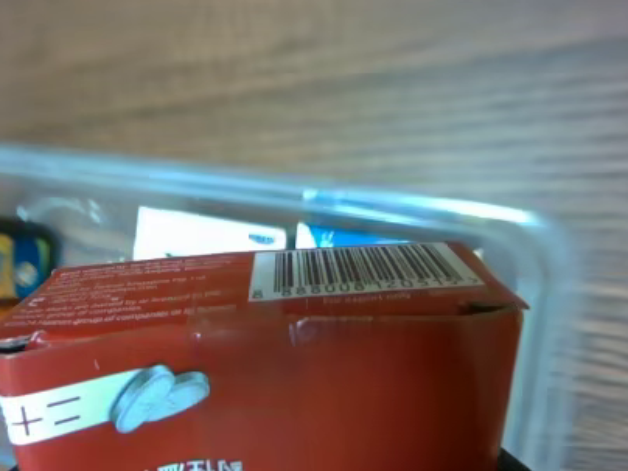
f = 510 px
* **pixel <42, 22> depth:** 13.1 inches
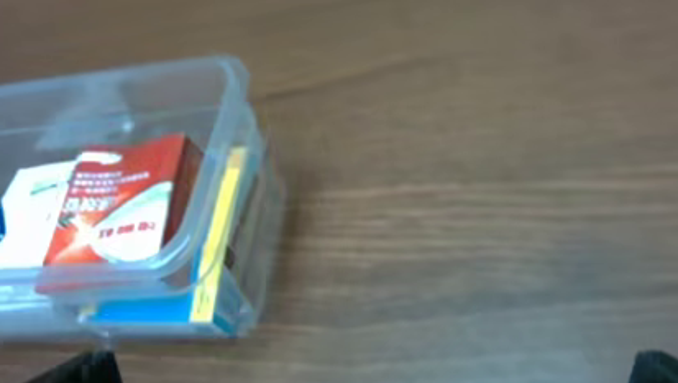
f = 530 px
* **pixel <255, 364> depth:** 11.5 inches
